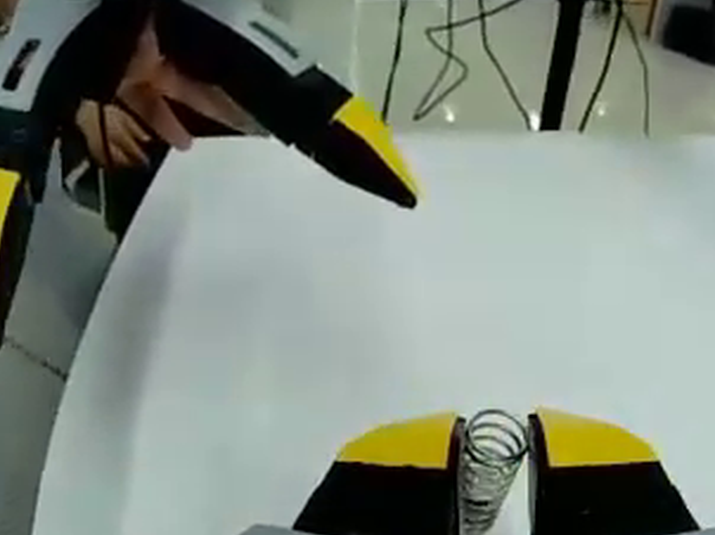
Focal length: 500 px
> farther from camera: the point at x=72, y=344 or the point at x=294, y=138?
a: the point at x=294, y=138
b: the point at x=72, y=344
b: the point at x=72, y=344
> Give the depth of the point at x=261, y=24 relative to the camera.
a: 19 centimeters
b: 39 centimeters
a: 19 centimeters
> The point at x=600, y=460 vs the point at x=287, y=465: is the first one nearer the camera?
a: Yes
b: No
a: Yes
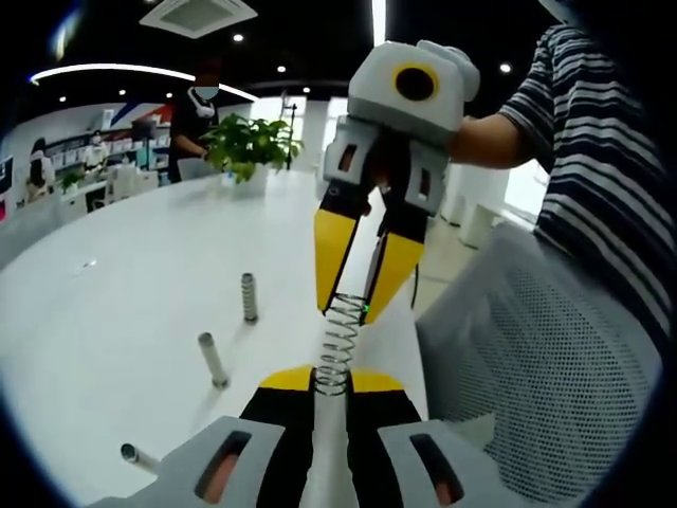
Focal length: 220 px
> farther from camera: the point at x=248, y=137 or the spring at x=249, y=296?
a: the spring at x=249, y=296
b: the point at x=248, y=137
b: the point at x=248, y=137
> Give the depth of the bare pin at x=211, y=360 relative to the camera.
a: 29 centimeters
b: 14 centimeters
b: 14 centimeters
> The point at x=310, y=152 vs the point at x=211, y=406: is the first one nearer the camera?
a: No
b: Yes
a: No
